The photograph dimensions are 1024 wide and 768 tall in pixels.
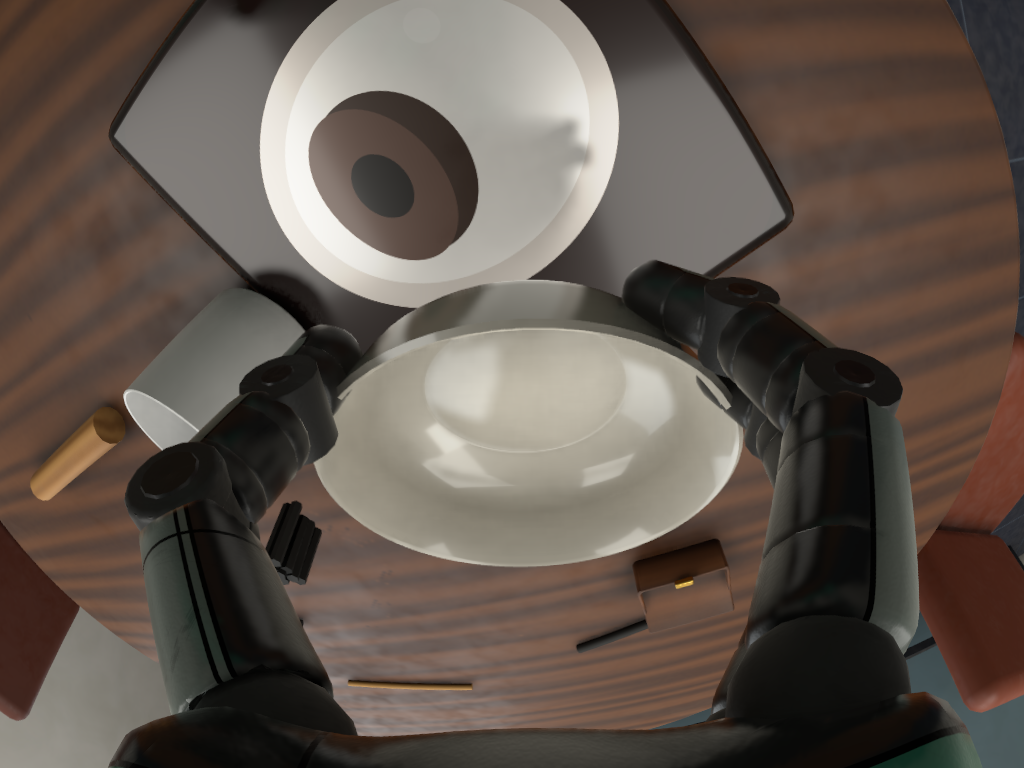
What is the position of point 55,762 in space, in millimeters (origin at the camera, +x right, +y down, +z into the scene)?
(-2121, 1759, 1317)

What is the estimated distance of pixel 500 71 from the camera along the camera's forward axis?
0.236 metres

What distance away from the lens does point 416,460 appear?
181mm

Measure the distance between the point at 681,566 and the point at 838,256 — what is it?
1.008 ft

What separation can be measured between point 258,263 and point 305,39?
13.6 centimetres

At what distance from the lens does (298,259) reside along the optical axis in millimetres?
291

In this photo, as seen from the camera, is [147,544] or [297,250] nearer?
[147,544]

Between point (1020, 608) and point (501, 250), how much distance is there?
1.335m

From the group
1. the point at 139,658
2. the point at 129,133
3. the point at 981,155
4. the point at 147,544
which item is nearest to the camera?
the point at 147,544

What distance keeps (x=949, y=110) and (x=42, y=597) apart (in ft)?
6.298

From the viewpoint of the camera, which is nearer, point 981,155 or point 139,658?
point 981,155

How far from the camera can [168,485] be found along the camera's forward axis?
7.4cm

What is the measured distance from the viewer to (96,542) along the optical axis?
1.655ft

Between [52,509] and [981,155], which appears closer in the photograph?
[981,155]

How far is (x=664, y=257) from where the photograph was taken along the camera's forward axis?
0.292 metres

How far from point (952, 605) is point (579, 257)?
102.6 centimetres

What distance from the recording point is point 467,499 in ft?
0.629

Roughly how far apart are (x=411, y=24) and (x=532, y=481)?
0.227 metres

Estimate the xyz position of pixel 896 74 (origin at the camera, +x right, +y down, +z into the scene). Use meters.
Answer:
(0.254, -0.204, 0.240)

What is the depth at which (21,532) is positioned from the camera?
515 millimetres

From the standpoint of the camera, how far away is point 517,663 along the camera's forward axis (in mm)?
606

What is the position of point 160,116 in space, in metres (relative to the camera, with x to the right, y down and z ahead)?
(-0.208, -0.158, 0.235)

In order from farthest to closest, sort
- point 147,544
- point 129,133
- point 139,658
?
point 139,658 → point 129,133 → point 147,544
